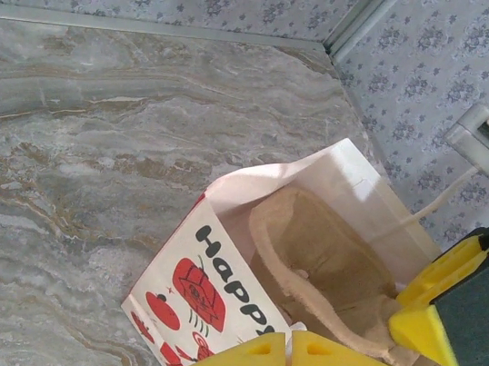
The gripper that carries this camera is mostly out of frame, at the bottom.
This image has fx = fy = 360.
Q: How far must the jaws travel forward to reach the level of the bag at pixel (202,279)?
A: 101 millimetres
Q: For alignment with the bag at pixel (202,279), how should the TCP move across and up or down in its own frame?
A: 49 millimetres left / 49 millimetres down
